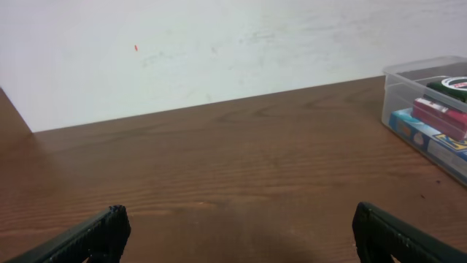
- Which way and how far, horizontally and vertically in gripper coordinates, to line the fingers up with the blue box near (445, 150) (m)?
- To line the gripper up with the blue box near (445, 150) in its own frame, it should move 0.280 metres right and 0.087 metres down.
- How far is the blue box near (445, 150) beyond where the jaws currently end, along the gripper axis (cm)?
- The blue box near (445, 150) is 19.9 centimetres ahead.
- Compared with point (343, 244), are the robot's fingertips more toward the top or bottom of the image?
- The robot's fingertips are nearer the top of the image than point (343, 244).
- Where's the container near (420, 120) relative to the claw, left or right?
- Confirmed: right.
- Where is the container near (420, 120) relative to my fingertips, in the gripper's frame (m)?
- Move the gripper 0.286 metres right, 0.072 metres down and 0.262 metres forward.
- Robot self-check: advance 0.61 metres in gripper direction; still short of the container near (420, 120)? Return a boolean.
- false
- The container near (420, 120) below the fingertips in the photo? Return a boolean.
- False.
